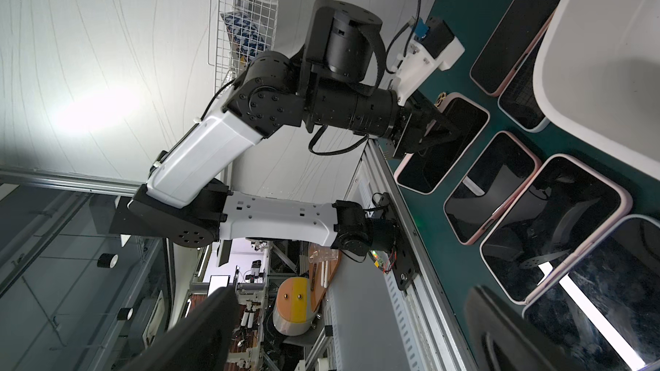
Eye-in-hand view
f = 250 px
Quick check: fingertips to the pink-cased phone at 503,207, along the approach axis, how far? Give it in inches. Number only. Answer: 7.6
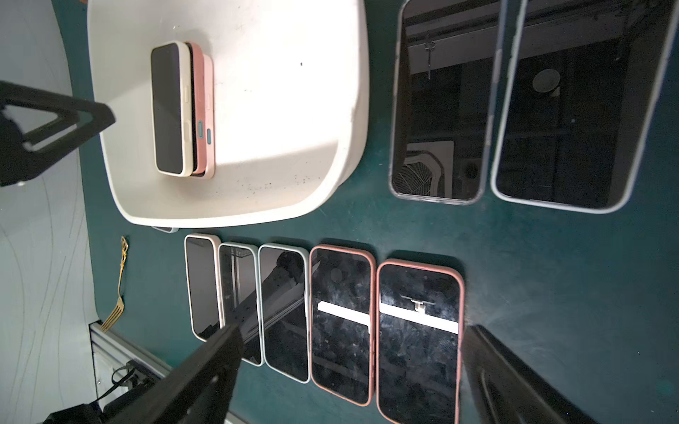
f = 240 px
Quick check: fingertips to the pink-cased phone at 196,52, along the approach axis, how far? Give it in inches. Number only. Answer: 10.8
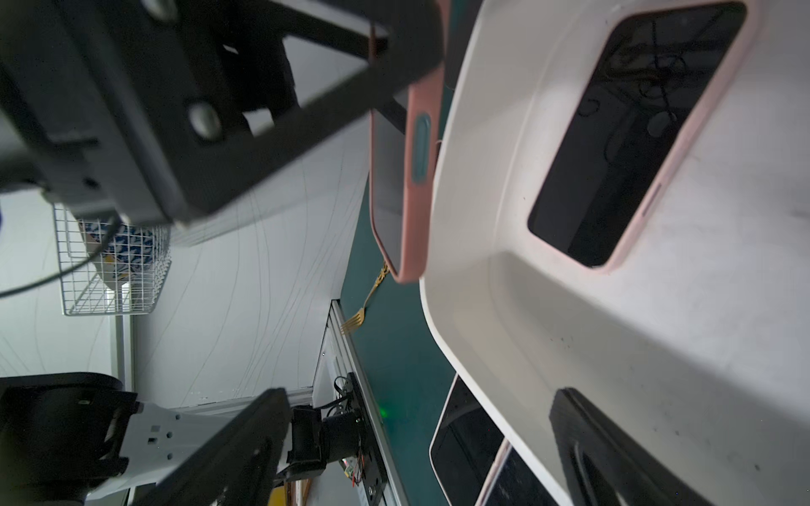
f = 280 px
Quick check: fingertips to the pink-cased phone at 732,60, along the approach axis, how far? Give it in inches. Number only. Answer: 4.2
